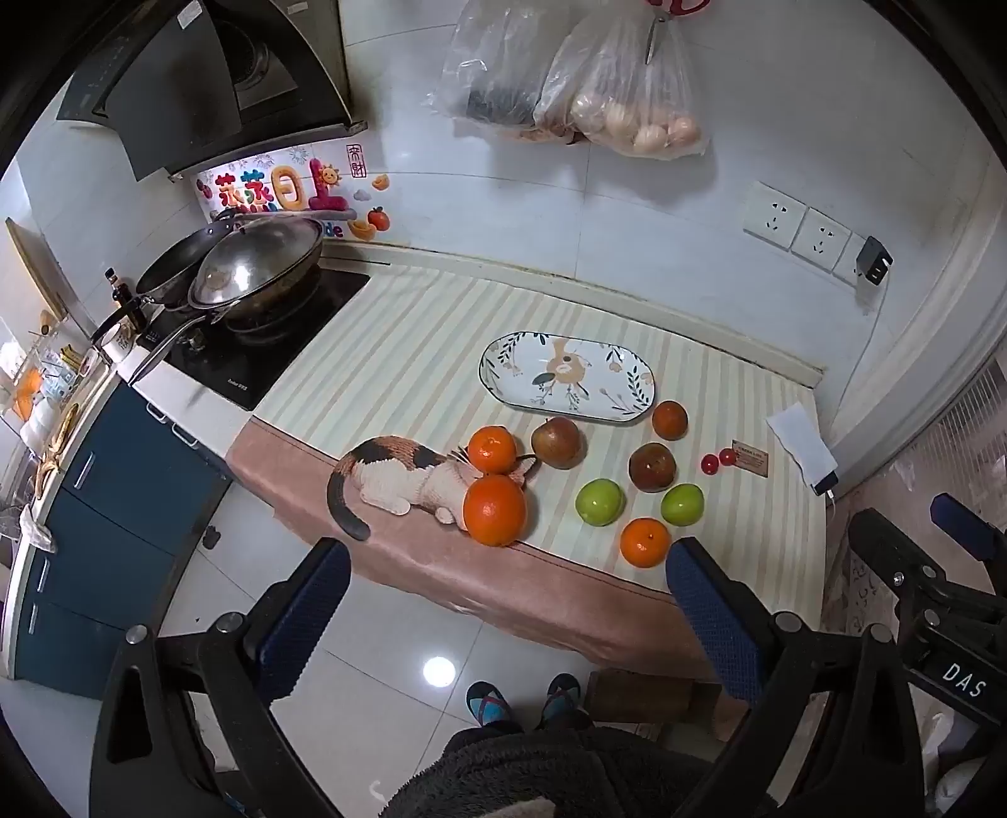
For the green fruit @ [599, 504], the width is 0.06 m.
The segment joining the green fruit @ [599, 504] and the oval floral plate @ [529, 370] has a length of 0.26 m.
For the green fruit @ [599, 504] versus the oval floral plate @ [529, 370], the deeper object is the oval floral plate.
